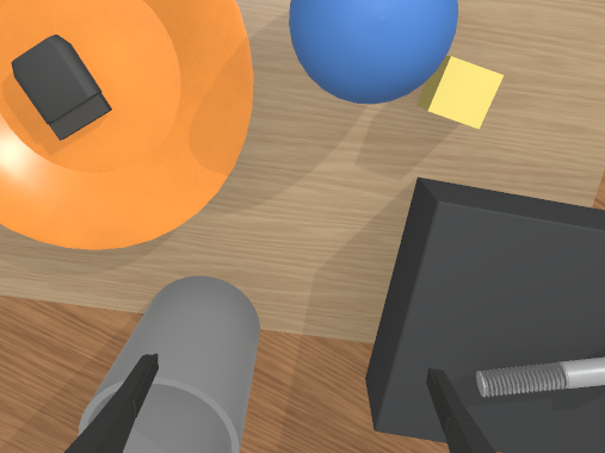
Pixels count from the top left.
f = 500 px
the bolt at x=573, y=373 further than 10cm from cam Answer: Yes
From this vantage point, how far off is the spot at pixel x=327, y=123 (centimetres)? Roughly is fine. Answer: 25cm
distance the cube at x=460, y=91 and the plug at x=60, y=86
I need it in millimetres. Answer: 182mm
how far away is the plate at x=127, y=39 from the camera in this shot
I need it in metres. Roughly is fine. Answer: 0.23m
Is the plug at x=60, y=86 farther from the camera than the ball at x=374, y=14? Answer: Yes
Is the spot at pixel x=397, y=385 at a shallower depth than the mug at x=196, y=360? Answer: No
